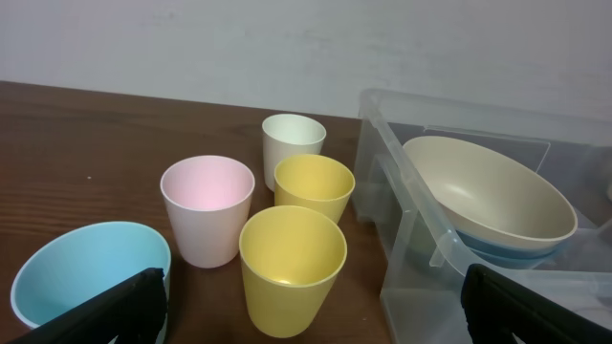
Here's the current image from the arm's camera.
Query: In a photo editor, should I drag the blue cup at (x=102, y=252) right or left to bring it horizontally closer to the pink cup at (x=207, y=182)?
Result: right
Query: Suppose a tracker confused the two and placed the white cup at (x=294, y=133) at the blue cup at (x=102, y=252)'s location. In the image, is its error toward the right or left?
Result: left
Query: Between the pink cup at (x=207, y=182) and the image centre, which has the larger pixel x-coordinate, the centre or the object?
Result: the centre
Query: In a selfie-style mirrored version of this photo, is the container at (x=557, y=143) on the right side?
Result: no
